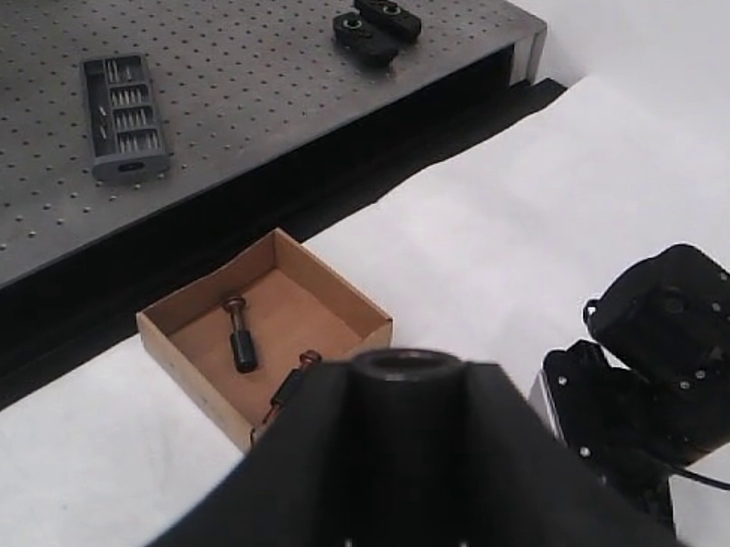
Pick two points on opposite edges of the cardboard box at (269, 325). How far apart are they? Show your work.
Actual size ≈ 15.5 cm
Opposite edges: (183, 389), (337, 275)
Size in the image = √((337 − 183)² + (389 − 275)²) = 192 px
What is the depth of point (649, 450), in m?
0.422
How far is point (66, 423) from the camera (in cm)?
57.6
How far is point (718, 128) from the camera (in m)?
0.865
